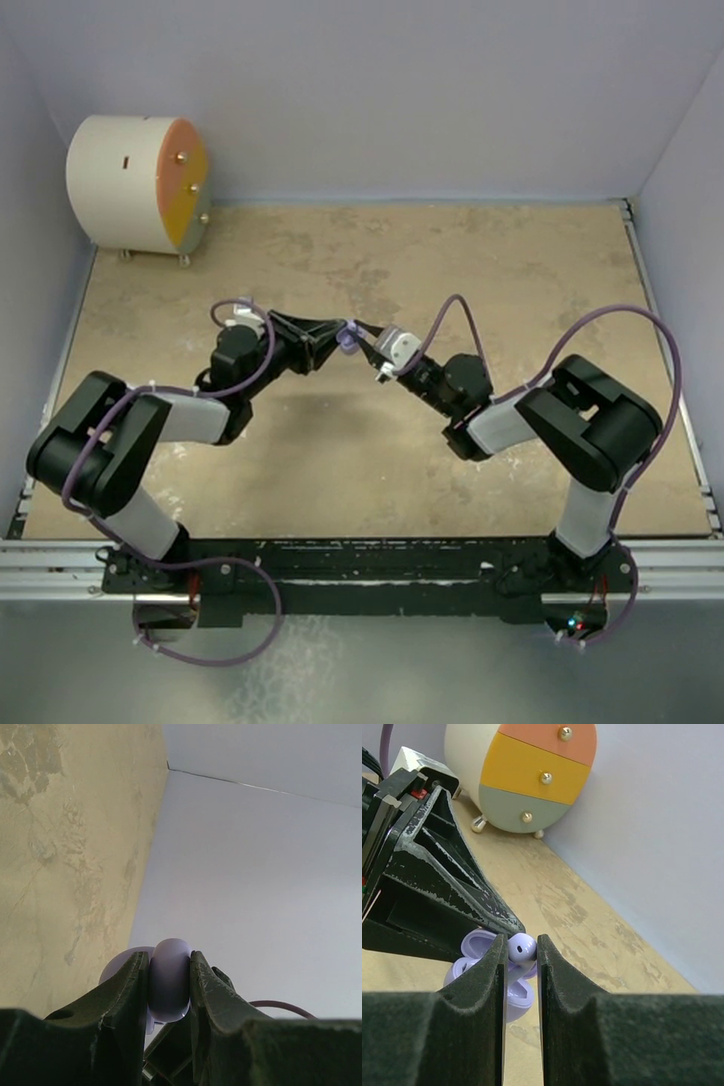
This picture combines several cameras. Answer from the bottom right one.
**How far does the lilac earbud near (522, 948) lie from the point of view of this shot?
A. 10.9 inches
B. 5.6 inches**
B.

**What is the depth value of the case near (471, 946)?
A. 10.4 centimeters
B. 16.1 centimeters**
B.

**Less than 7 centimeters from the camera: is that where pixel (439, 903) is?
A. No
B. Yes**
A.

